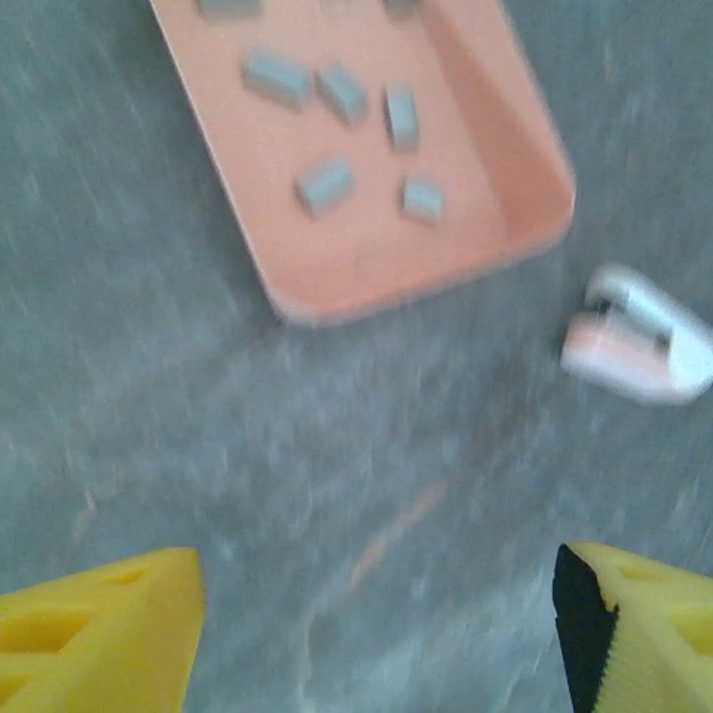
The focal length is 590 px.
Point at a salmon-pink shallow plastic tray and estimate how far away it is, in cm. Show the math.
Location: (352, 260)
Opposite edges: (220, 174), (523, 56)
Size in pixels = √((523 − 220)² + (174 − 56)²) = 325 px
Real size ≈ 13.0 cm
Distance = focal length × real size ÷ size in pixels = 590 × 13.0 ÷ 325 = 23.6 cm
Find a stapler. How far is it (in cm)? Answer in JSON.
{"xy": [636, 342], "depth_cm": 25.4}
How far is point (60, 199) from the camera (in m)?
0.22
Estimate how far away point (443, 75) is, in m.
0.27
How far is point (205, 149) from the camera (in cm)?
23.9
